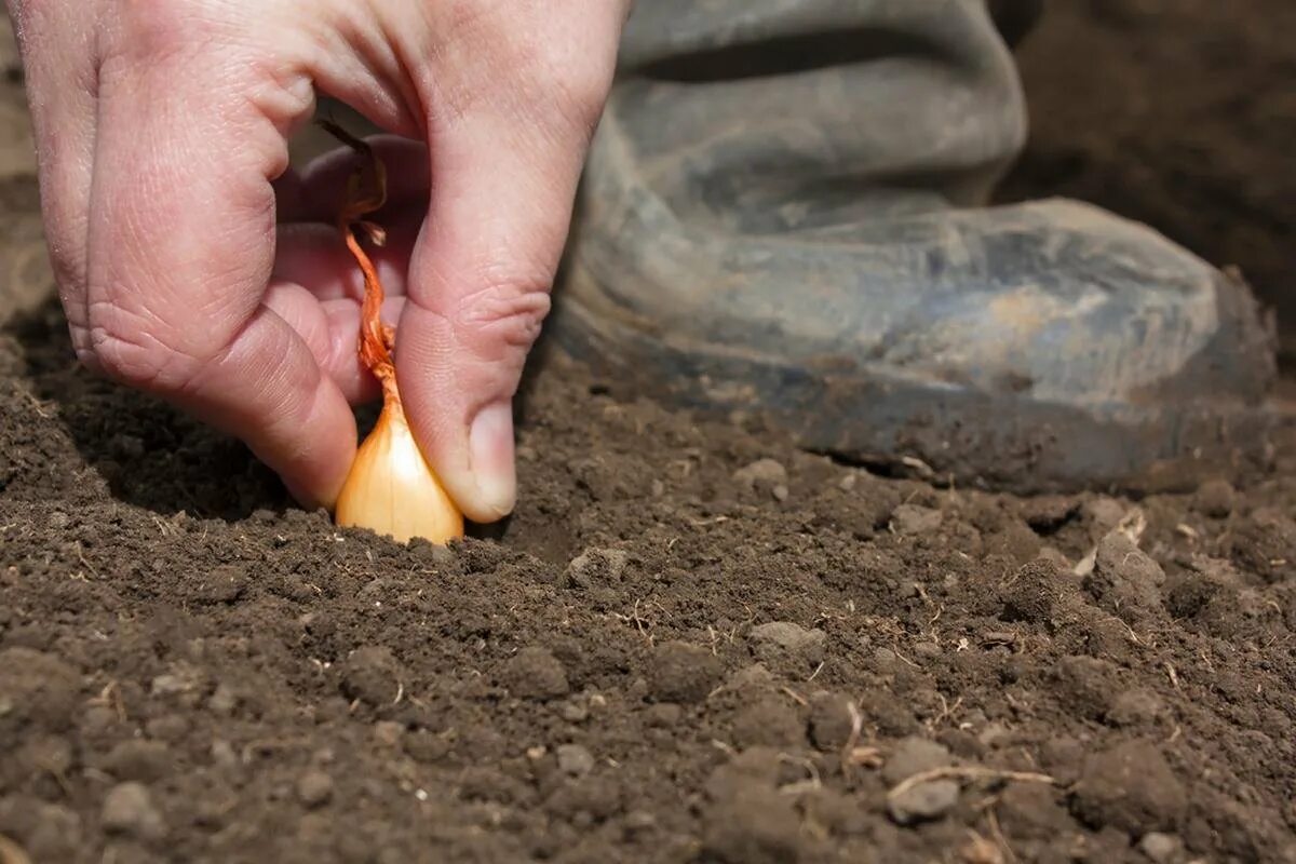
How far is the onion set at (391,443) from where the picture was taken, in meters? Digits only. 0.346
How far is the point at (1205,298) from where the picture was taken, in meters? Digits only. 0.415
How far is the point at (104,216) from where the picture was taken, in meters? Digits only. 0.311
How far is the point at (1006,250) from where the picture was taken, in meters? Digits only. 0.416
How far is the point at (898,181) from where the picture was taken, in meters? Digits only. 0.448
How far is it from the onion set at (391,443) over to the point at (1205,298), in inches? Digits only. 7.2
